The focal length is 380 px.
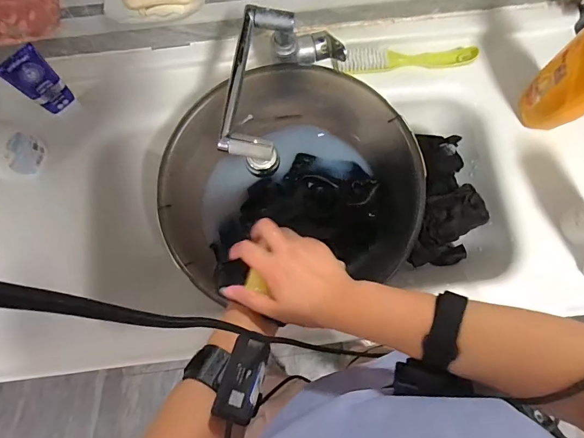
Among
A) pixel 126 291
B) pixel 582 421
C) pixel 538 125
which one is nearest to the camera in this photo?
pixel 582 421

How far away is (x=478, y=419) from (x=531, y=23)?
25.41 inches

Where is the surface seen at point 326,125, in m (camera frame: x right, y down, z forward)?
(0.060, -0.164, 0.661)

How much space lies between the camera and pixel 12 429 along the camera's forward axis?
0.83 metres

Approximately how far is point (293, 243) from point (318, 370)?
3.433ft

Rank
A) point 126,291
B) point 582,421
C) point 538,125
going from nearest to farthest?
point 582,421 < point 538,125 < point 126,291

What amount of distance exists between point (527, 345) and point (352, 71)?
47.9 centimetres

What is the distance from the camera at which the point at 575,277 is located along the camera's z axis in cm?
57.4

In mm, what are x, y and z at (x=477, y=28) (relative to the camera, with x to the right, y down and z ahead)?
(313, -322, 635)

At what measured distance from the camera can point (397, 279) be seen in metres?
0.62

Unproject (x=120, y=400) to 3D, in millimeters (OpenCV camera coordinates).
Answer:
(-565, 599, 1254)

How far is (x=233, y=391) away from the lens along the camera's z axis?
0.31 meters

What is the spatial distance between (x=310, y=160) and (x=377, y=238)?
17.5 cm

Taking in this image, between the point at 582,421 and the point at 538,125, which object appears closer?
the point at 582,421

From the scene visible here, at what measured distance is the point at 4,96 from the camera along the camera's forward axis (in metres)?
0.66

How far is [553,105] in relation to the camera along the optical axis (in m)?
0.54

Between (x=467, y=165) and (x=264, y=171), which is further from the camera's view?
(x=467, y=165)

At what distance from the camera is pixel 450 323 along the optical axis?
33.1 centimetres

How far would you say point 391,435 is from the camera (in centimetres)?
29.0

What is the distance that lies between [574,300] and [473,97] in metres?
0.35

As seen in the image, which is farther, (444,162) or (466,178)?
(466,178)

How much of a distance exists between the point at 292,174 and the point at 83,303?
54.8cm

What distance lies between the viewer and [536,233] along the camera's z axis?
1.940 ft
